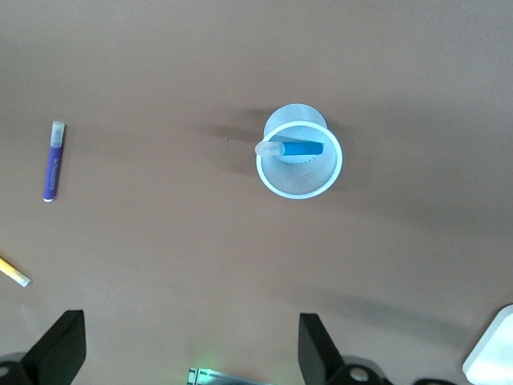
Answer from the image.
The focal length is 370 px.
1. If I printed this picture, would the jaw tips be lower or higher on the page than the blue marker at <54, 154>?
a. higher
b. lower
b. lower
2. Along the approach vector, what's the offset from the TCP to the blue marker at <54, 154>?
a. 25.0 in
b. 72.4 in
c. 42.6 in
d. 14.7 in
d. 14.7 in
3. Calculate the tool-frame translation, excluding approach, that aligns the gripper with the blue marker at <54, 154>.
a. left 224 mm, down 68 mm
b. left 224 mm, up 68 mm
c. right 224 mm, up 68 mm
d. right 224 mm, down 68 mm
b. left 224 mm, up 68 mm
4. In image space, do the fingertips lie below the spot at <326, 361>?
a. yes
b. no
b. no
